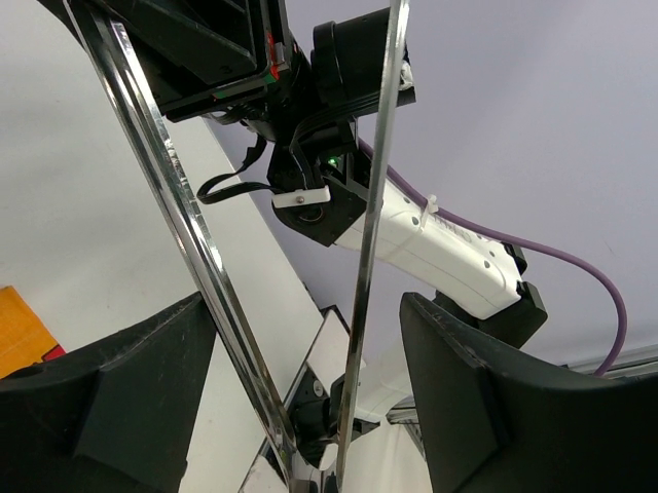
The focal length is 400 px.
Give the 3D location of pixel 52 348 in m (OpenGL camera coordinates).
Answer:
(-0.259, -0.091, -0.379)

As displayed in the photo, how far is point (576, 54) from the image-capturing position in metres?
0.594

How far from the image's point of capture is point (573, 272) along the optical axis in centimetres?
73.4

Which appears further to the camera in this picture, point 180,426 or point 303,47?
point 303,47

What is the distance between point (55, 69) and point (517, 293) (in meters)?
0.600

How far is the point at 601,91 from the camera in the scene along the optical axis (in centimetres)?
60.5

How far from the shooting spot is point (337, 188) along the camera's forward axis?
10.74 inches

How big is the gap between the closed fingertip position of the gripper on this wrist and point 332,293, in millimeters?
759

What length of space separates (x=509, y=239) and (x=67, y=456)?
0.387 metres

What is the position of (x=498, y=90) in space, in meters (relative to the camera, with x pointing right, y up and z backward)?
(0.279, 0.261, -0.641)

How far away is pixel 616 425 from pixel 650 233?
0.812 m

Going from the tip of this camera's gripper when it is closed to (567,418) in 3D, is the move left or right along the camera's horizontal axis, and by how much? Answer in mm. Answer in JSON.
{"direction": "right", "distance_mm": 35}

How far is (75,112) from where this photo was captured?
508 millimetres

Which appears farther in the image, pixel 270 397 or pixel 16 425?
pixel 270 397

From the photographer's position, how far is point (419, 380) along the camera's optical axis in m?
0.122

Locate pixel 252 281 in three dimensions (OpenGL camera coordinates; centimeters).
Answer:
(-12.5, -5.0, -69.7)

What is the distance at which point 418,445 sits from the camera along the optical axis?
104.3cm

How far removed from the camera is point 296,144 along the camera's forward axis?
0.260 meters

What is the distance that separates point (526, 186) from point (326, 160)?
546 millimetres

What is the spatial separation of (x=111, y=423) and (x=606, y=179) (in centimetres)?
78.0

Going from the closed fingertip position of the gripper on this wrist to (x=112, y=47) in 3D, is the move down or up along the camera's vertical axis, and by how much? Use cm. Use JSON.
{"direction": "up", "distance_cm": 7.2}

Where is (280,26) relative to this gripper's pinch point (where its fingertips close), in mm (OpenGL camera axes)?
(-13, 109, -13)

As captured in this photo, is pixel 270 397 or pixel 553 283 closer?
pixel 270 397

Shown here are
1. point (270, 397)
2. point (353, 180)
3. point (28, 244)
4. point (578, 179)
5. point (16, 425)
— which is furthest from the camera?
point (578, 179)

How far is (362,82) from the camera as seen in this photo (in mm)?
230

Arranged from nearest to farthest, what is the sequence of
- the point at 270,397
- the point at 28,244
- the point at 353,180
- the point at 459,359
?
the point at 459,359
the point at 270,397
the point at 353,180
the point at 28,244

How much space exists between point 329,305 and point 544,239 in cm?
45.8
